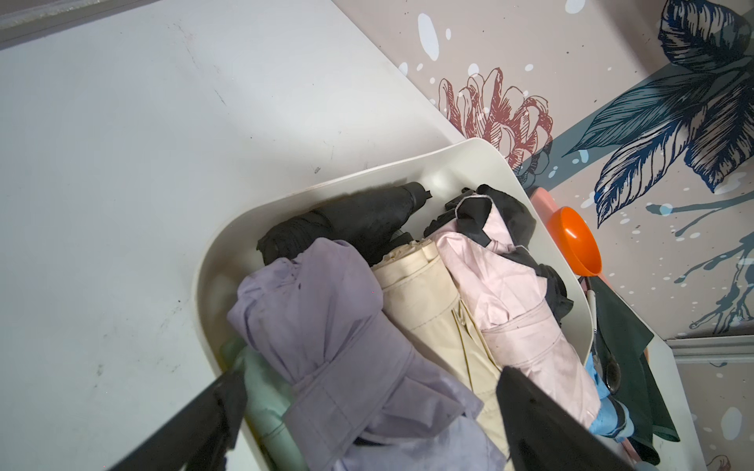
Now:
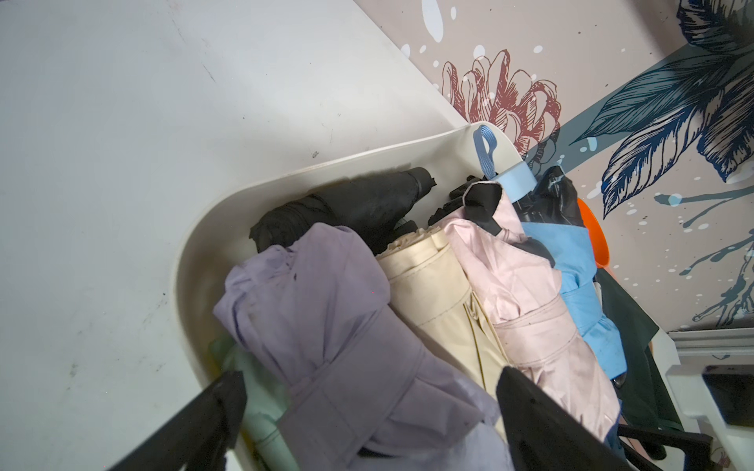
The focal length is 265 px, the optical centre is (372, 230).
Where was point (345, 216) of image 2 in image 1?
[345, 230]
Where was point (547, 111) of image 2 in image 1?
[539, 125]
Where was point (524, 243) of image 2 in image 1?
[512, 254]
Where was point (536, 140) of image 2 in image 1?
[530, 152]
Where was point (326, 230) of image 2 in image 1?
[326, 244]
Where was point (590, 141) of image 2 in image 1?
[582, 154]
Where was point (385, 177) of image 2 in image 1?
[381, 192]
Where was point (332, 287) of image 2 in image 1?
[331, 295]
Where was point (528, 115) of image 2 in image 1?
[522, 129]
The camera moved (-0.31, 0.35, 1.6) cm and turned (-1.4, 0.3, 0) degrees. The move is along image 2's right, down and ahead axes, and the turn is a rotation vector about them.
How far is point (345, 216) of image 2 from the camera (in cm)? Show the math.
In image 1: (345, 230)
Lens distortion: small
Corrected for the turn = (345, 230) rotated by (1.4, -0.3, 0) degrees = (344, 224)
Shift in y = 224 - 216 = 8 px, too small to triangulate
Depth by eye: about 17.1 cm
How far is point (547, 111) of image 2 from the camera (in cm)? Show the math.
In image 1: (539, 125)
Lens distortion: small
Corrected for the turn = (539, 125) rotated by (1.4, -0.3, 0) degrees = (539, 118)
Shift in x = 539 - 547 = -8 px, too small to triangulate
Depth by eye: about 45.6 cm
